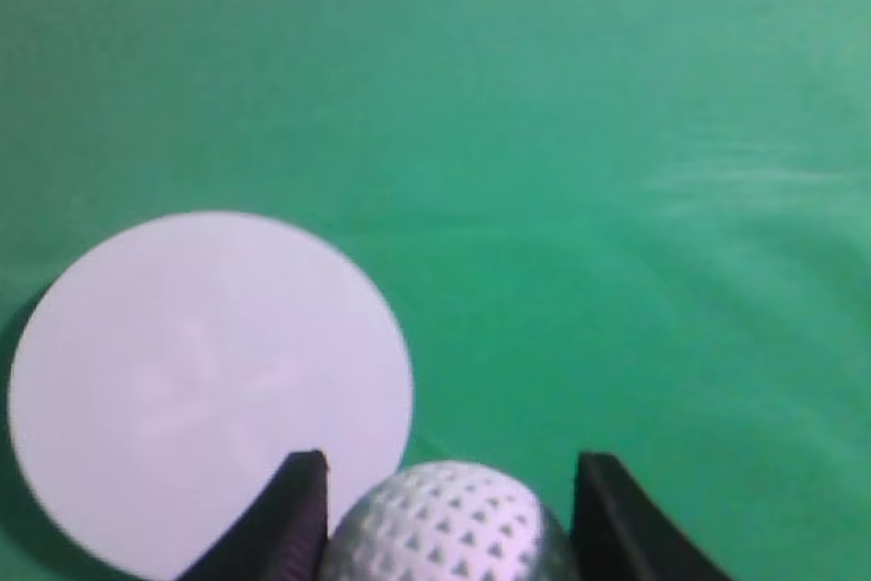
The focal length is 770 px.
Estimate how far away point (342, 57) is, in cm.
25.2
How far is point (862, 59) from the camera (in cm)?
26.8
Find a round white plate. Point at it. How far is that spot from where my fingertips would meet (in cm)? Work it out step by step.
Where the fingertips would meet: pixel (457, 516), depth ≈ 12.0 cm
Round white plate: pixel (213, 345), depth ≈ 23.8 cm
Forward = object depth - fingertip depth = 23.8 - 12.0 = 11.8 cm
Right of the fingertips ≈ -7.2 cm
Down from the fingertips ≈ -2.1 cm
Total distance = √(forward² + right² + down²) = √(11.8² + (-7.2)² + (-2.1)²) = 14.0 cm
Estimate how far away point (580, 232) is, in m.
0.258
